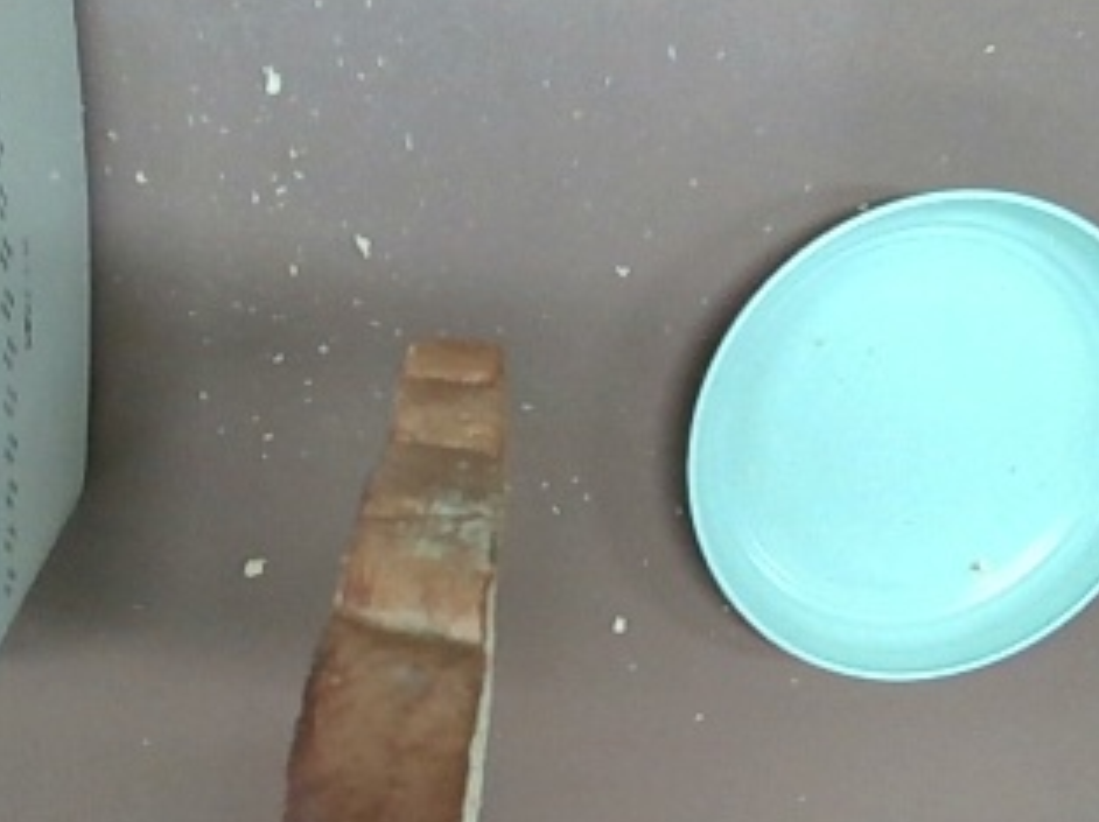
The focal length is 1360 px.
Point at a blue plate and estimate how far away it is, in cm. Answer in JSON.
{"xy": [936, 428], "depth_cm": 54.3}
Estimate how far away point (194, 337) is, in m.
0.508
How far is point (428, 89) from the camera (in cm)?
48.6
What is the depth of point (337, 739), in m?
0.134
